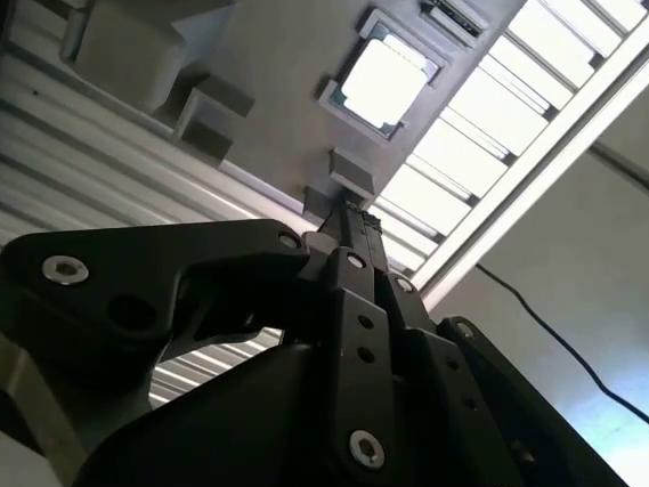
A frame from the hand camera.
(1) What's the camera depth reading for the spot at pixel (209, 79)? A rough figure will do. Say it as you would aloud.
Solution: two hundred eighty-three millimetres
(2) Tell me the depth offset from the spot at pixel (49, 72) to the spot at pixel (597, 200). A rough figure will do. Say it as you would aloud.
Solution: nine hundred forty-seven millimetres
(3) For this image, determine the depth of the spot at pixel (420, 62). A rough figure will do. Say it as you would aloud.
Solution: two hundred seventy-one millimetres
